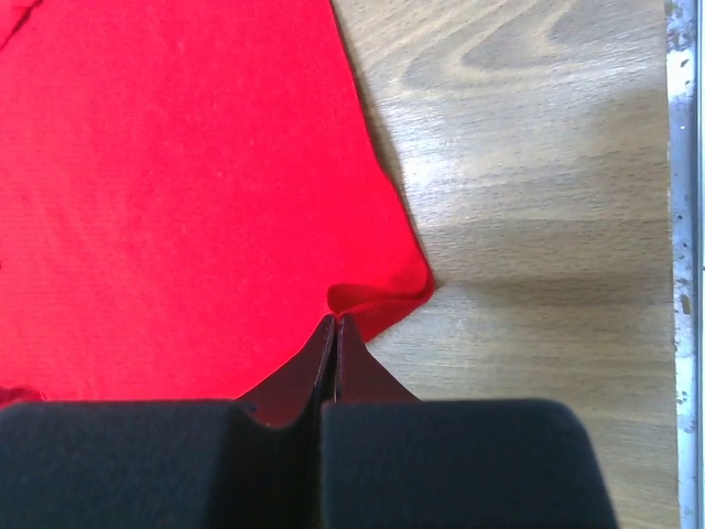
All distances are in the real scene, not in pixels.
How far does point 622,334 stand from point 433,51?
0.385 ft

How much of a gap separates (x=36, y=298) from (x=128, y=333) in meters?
0.129

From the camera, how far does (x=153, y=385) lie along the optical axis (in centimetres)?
30.0

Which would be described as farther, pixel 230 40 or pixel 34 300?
pixel 34 300

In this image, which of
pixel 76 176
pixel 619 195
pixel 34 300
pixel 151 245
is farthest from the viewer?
pixel 34 300

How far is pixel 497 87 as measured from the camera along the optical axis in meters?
0.145

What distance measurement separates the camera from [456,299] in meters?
0.171

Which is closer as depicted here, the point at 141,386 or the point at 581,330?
the point at 581,330

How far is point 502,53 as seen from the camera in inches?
5.58

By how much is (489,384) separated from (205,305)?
0.532 ft

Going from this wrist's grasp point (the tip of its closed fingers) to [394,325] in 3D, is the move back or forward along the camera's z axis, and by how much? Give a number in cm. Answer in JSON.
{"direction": "forward", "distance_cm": 3.9}

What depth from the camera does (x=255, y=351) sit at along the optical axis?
0.781ft

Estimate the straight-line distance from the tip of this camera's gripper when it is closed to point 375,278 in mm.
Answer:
42

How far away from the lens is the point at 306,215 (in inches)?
7.77

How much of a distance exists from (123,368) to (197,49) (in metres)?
0.229

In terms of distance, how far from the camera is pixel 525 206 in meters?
0.150

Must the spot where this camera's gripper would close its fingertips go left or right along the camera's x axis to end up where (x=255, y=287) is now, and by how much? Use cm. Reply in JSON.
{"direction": "left", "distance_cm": 4.6}

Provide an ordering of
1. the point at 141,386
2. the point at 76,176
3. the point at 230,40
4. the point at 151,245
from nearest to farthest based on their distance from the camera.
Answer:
1. the point at 230,40
2. the point at 151,245
3. the point at 76,176
4. the point at 141,386

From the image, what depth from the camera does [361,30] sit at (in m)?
0.164

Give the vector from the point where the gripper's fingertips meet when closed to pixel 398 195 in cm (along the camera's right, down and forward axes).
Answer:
(2.3, -4.8, 2.4)

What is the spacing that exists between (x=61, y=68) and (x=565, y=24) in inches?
11.33

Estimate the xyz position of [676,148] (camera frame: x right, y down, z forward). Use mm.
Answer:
(94, -35, 125)

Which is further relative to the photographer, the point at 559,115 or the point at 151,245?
the point at 151,245

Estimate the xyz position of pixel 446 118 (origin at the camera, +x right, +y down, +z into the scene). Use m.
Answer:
(0.033, -0.054, 0.156)

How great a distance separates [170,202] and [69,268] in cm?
13.8

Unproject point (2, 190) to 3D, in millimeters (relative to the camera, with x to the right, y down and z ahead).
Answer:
(-285, -62, 345)

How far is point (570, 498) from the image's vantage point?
29mm
